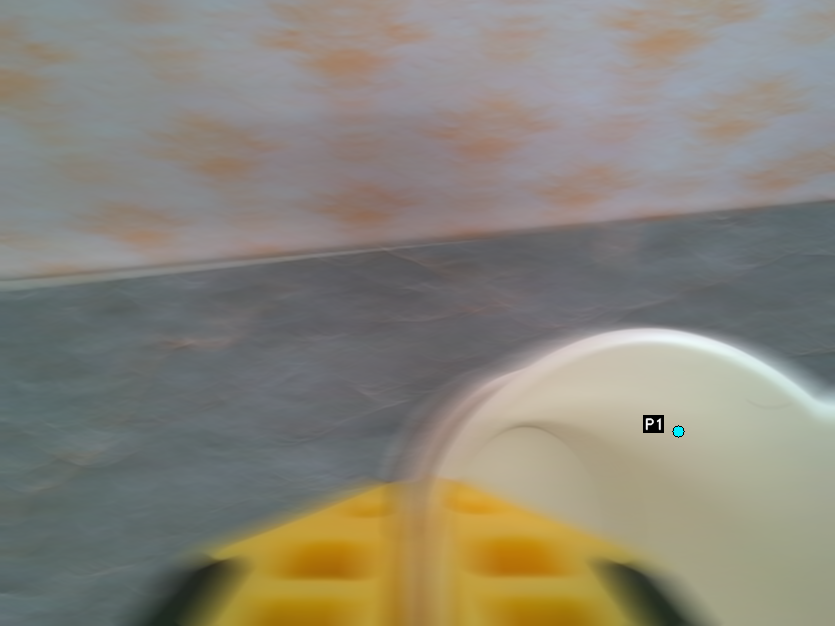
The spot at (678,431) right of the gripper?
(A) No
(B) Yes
B
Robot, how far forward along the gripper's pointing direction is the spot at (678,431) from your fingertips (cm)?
2.3 cm
